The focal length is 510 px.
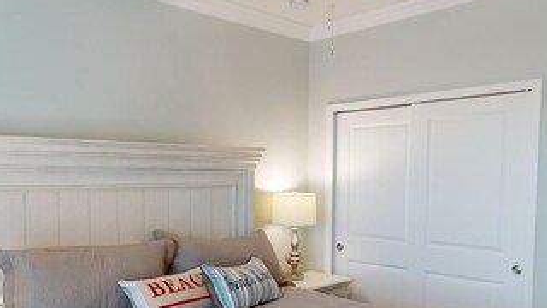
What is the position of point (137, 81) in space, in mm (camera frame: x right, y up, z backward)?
(-812, 423, -3021)

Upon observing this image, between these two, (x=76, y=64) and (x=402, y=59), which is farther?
(x=402, y=59)

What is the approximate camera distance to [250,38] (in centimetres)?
372

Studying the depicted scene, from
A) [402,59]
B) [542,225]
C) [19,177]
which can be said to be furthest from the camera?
[402,59]

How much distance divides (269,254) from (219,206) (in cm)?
53

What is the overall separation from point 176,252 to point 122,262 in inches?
15.8

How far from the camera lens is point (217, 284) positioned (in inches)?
94.9

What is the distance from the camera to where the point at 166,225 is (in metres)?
2.99

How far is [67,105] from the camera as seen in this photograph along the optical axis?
8.86 feet

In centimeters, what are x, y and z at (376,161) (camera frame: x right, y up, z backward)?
(75, -7, -377)

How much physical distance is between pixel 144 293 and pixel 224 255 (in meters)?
0.63

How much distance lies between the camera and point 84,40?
2.79m

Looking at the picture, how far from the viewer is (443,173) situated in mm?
3427

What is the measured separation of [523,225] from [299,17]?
207cm

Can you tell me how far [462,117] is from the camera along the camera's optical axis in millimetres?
3347

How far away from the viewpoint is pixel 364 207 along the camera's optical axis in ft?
12.6

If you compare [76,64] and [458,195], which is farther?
[458,195]

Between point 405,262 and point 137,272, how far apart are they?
202 cm

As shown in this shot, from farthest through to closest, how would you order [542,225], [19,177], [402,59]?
[402,59], [542,225], [19,177]

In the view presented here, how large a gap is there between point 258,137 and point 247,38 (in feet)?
2.30

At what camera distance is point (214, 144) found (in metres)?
3.43

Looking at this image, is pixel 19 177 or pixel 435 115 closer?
pixel 19 177

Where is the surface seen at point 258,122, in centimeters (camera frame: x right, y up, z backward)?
(-11, 22, -376)
